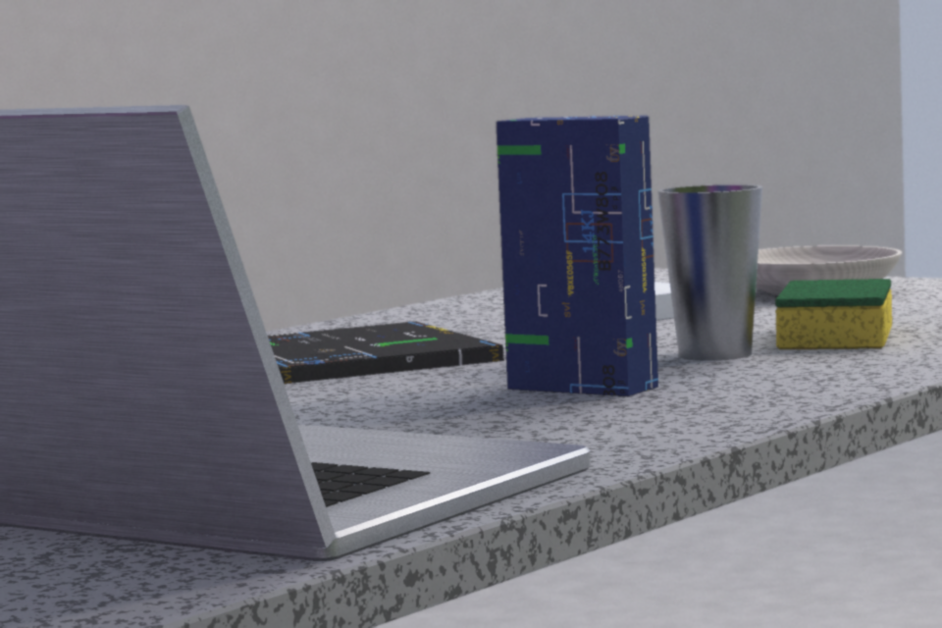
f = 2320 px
> Work out how far the spot at <772, 515> is from the camera's viewpoint.
448 centimetres
> At what distance from the camera does the laptop at <183, 367> appear?
100 centimetres
> Estimate how far from the lens the box at <578, 254> is.
144 centimetres
> What's the depth to the cup at <712, 267>?
155 centimetres
> I need to know which is nearer the camera, the spot at <730, 217> or the bowl at <782, 274>.
the spot at <730, 217>
> How far back from the lens is the spot at <321, 0>?
538 centimetres
> From this vantage point, how far off is the spot at <660, 277>?
209 centimetres
> Is the camera more than 40 centimetres away from the spot at <298, 552>? True or false?
true
